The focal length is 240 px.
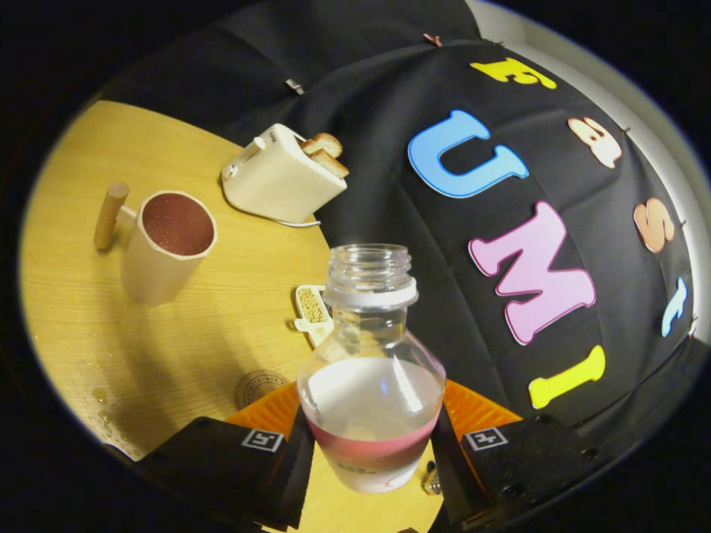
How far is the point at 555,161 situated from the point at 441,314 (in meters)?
0.647

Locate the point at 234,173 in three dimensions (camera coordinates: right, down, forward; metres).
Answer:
(-0.217, -0.189, 0.363)

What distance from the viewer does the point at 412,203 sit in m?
0.630

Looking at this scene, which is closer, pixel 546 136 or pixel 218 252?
pixel 218 252

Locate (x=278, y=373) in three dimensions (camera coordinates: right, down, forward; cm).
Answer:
(-10.2, 15.5, 27.3)

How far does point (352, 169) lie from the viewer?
0.695m

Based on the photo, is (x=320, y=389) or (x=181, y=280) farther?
(x=181, y=280)

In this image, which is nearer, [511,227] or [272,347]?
[272,347]

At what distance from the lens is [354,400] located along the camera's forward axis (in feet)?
0.258

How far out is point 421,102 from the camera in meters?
0.612

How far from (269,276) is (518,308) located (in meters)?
0.594

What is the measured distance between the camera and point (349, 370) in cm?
8.4

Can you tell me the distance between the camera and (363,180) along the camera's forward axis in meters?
0.683

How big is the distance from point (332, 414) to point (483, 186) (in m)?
0.676

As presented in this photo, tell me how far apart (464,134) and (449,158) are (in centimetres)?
11.6

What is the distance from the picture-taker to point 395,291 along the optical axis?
0.083m

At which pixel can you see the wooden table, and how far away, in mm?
(222, 326), 255 mm

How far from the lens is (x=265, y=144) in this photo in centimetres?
33.9
